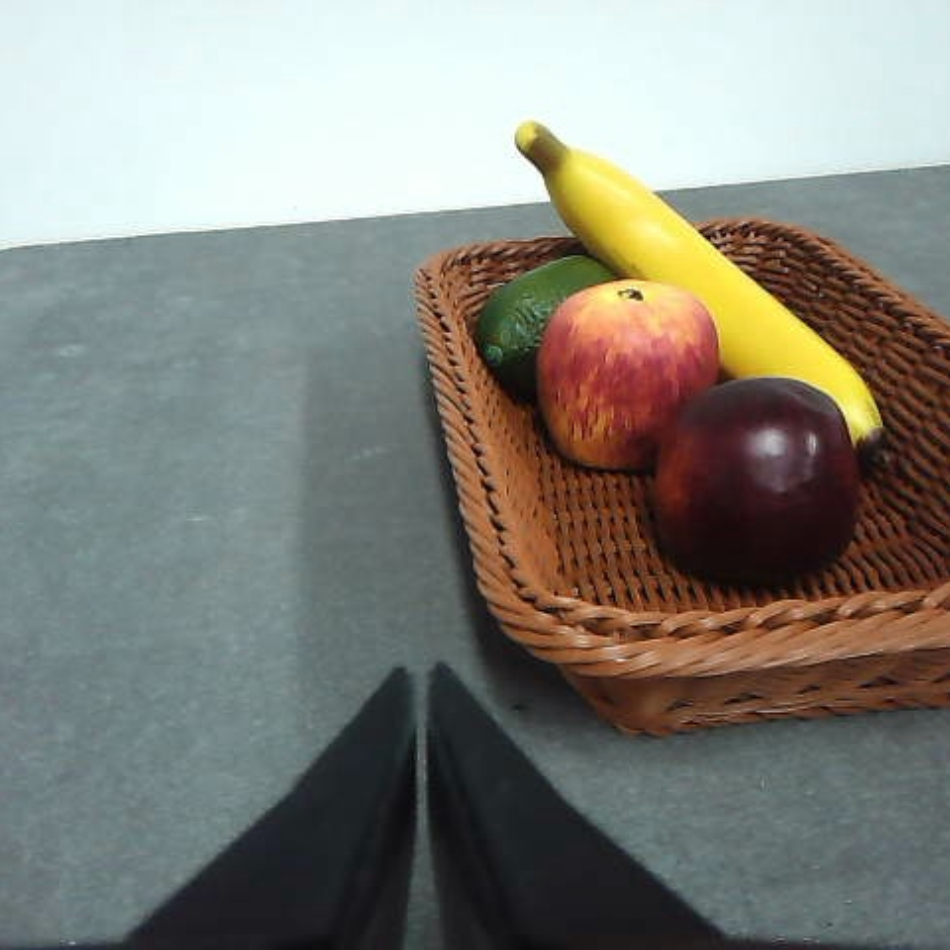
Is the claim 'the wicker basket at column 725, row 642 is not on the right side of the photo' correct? no
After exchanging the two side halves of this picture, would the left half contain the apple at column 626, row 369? yes
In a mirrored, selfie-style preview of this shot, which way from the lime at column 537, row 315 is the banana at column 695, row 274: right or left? left
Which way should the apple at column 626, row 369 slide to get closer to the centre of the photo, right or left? left
